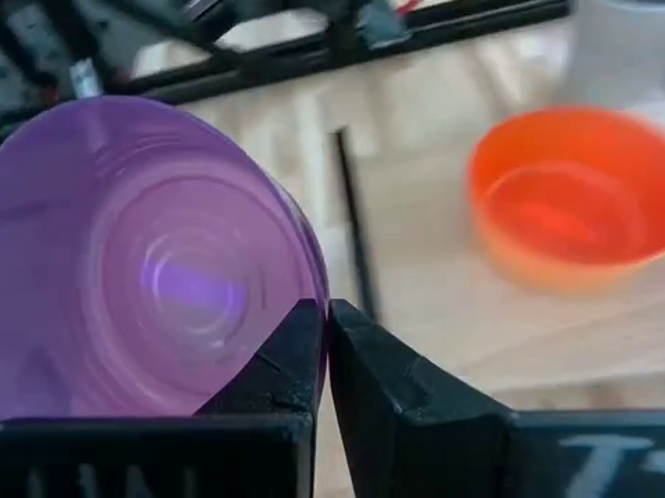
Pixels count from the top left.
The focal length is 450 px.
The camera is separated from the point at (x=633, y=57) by 49.3 cm.
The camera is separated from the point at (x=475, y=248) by 31.4 cm.
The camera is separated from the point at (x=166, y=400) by 14.1 cm.
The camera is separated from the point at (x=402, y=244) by 32.4 cm.
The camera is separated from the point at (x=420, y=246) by 32.0 cm.
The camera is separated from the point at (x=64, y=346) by 14.1 cm.
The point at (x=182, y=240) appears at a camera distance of 14.0 cm.
